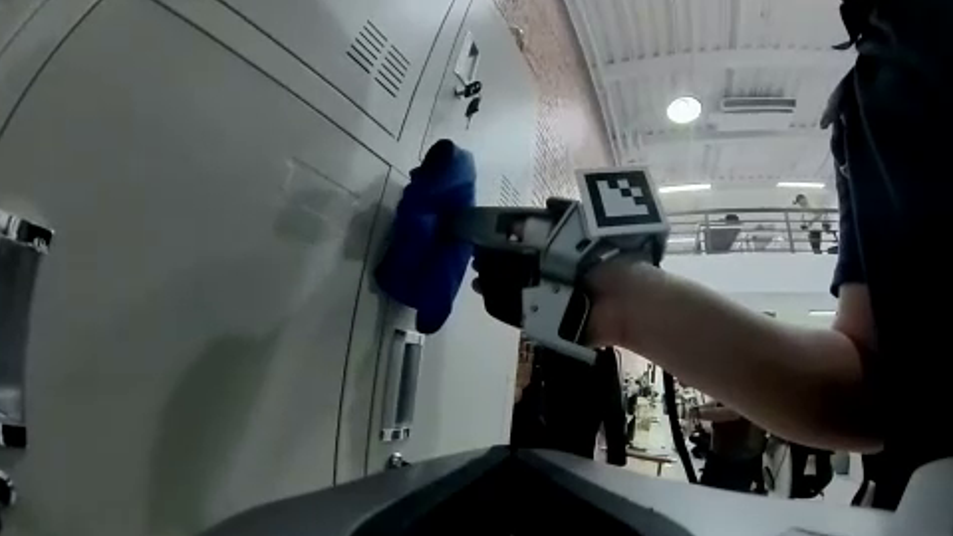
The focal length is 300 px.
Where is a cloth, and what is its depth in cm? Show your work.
Position in the image: (425, 237)
Opposite edges: (407, 306), (464, 149)
Apparent size = sqrt((464 - 407)**2 + (306 - 149)**2) = 167 px
Physical size ~ 14.4 cm
Depth = focal length * physical size / apparent size = 300 * 14.4 / 167 = 25.9 cm
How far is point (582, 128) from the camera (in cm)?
292.1
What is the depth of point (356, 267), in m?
0.228
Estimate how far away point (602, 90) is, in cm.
399.4
